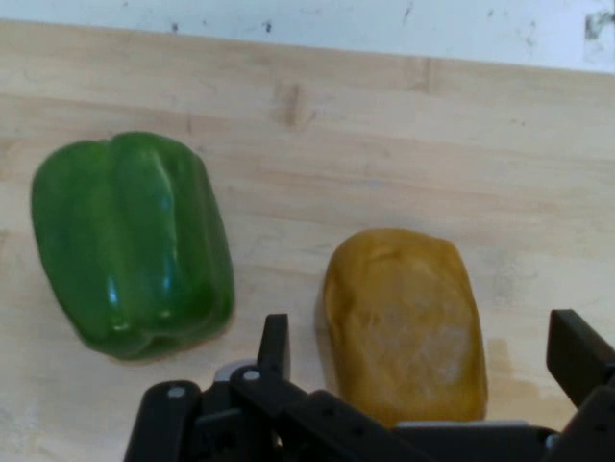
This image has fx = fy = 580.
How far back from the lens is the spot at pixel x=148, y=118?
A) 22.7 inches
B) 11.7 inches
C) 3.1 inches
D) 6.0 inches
B
